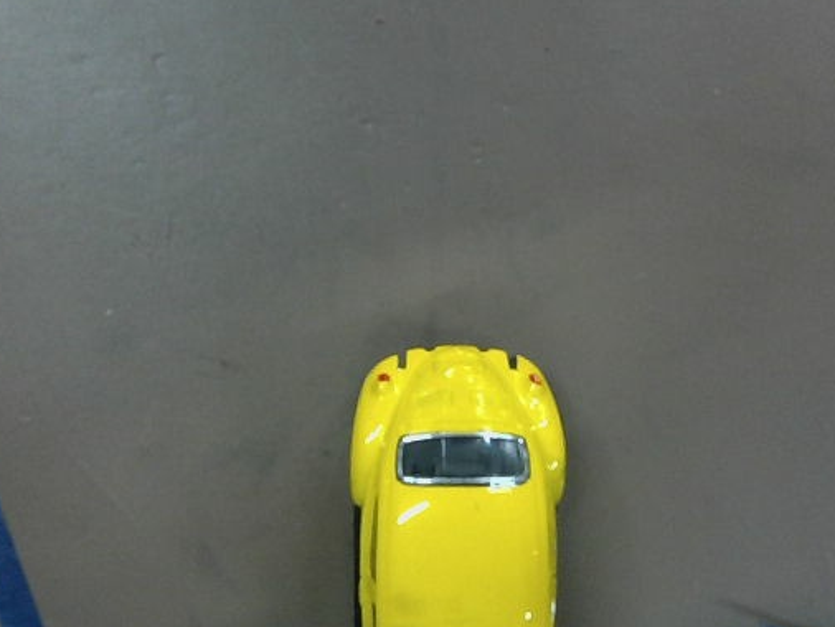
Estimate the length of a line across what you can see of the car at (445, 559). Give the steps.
Physical size: about 4.0 cm
Edge pixels: (356, 559), (554, 560)
Size in the image = sqrt((554 - 356)^2 + (560 - 559)^2) = 198 px
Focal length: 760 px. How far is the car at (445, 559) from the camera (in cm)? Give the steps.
Depth = focal length * physical size / size in the image = 760 * 4.0 / 198 = 15.4 cm
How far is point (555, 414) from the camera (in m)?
0.16
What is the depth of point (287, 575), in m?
0.19
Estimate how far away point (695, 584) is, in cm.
18.9
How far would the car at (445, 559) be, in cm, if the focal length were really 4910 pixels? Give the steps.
Depth = focal length * physical size / size in the image = 4910 * 4.0 / 198 = 99.2 cm
